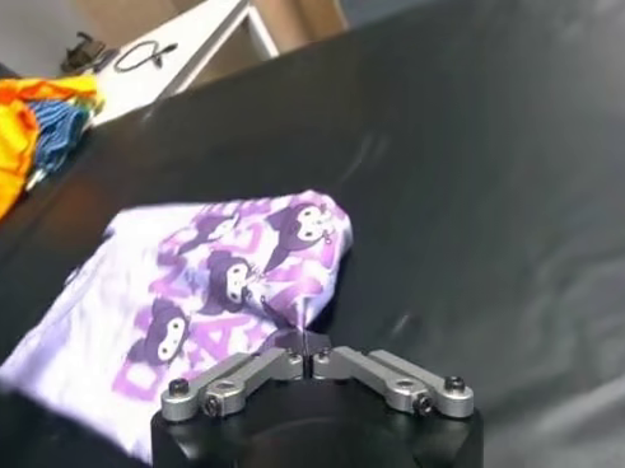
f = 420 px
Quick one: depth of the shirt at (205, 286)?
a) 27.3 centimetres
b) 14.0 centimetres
a
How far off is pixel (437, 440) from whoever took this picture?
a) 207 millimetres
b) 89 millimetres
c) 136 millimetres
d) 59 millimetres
c
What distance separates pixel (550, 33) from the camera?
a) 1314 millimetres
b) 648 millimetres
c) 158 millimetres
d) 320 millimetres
d
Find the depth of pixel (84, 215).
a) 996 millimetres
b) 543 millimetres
b
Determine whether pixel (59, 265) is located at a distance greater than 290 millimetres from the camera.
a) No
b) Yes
b
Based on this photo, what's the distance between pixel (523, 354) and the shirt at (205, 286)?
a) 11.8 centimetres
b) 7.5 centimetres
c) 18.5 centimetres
c
